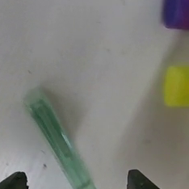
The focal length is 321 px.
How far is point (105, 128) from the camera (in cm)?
20.9
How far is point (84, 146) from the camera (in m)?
0.207
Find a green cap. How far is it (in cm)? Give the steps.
Pixel: (62, 147)
Edges: (54, 154), (72, 144)
Size in the image = √((72 - 54)² + (154 - 144)²) = 21 px
Real size ≈ 1.3 cm
Distance = focal length × real size / size in the image = 321 × 1.3 / 21 = 19.9 cm
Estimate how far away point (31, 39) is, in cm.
17.8
